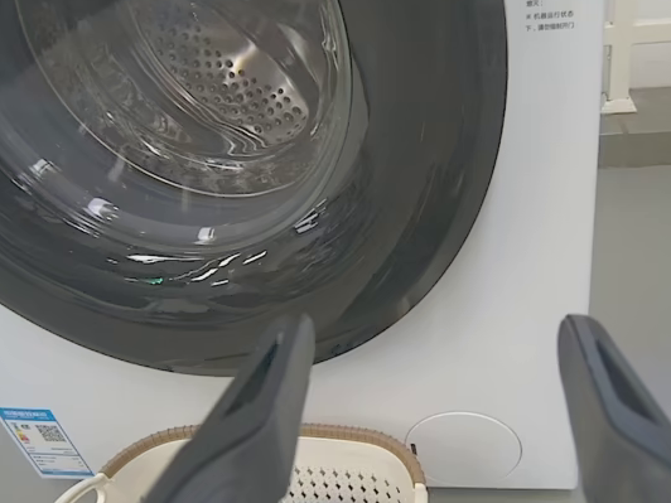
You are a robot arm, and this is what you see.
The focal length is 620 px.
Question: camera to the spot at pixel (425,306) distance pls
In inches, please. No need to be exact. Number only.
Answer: 19

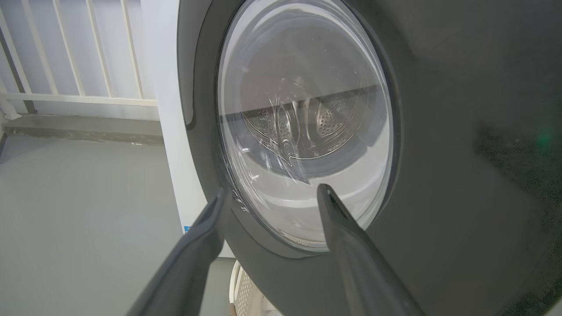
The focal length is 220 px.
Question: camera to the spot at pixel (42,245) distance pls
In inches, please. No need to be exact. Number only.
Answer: 24

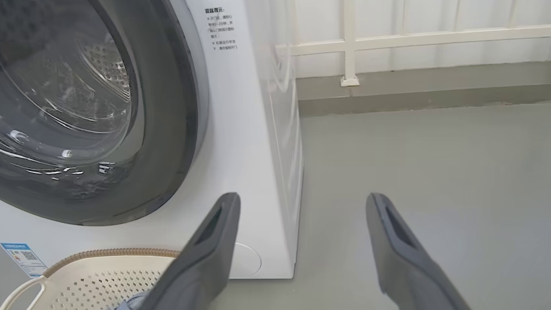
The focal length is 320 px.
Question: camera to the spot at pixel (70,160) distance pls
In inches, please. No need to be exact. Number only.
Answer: 19

